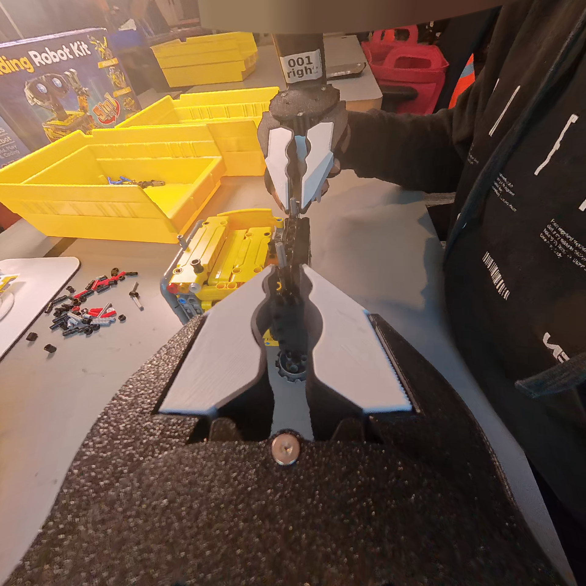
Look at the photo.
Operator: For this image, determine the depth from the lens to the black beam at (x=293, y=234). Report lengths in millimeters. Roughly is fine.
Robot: 176 mm.
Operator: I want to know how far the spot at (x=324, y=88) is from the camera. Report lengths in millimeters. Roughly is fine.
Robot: 260 mm.
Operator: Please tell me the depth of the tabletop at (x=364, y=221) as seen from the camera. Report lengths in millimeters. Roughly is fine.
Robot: 379 mm.
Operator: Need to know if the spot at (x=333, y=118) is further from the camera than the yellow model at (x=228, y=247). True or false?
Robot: True.
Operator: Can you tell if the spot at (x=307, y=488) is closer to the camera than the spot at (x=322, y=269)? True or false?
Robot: True.
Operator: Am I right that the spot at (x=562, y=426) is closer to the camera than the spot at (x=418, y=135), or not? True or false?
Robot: True.
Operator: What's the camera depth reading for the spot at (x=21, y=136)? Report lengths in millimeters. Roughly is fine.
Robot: 440 mm.
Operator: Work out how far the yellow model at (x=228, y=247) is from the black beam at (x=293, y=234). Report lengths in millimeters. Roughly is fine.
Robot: 62 mm.
